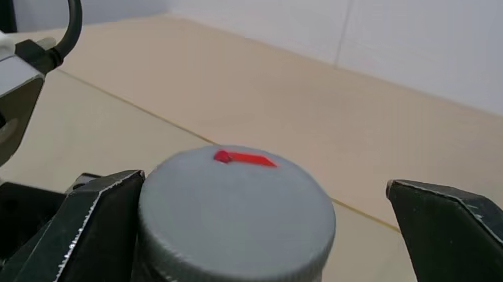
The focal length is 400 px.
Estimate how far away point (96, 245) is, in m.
0.068
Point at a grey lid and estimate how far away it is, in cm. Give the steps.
Position in the image: (236, 211)
Endpoints: (141, 225), (334, 225)
Apparent size = 334 − 141 = 193 px
Real size ≈ 4.2 cm
Depth = focal length × real size / apparent size = 400 × 4.2 / 193 = 8.7 cm
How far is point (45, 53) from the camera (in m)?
0.144
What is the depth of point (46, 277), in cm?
5.7
